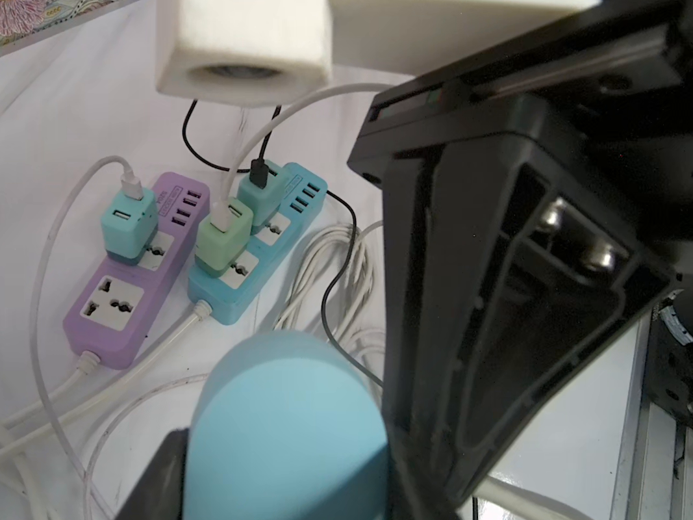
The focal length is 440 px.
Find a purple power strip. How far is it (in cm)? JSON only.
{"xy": [107, 323], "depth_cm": 30.6}
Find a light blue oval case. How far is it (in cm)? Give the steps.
Pixel: (284, 477)
Opposite edges: (185, 469), (387, 469)
Size in the image = 387 - 185 = 202 px
Physical size ≈ 3.6 cm
Distance = focal length × physical size / size in the image = 440 × 3.6 / 202 = 7.8 cm
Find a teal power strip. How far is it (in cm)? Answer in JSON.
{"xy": [228, 290], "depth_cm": 33.7}
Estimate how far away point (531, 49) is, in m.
0.098
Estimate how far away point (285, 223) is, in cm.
38.6
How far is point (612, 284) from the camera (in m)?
0.105
